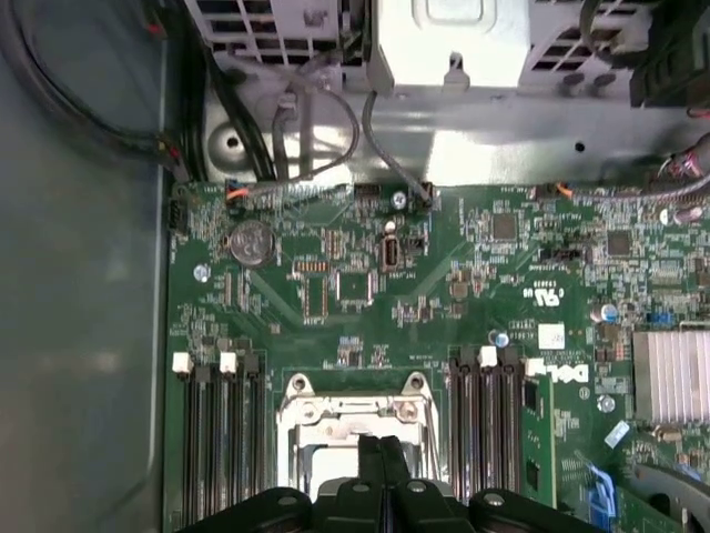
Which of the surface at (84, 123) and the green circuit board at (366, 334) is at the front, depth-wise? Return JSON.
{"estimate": "surface at (84, 123)"}
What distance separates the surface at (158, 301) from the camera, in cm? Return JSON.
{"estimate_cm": 20.2}
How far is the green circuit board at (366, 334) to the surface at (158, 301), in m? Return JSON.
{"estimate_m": 0.098}
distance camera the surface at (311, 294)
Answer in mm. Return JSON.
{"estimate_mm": 211}
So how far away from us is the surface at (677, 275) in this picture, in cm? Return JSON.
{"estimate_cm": 21.7}
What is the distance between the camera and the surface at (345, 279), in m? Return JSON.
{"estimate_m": 0.212}
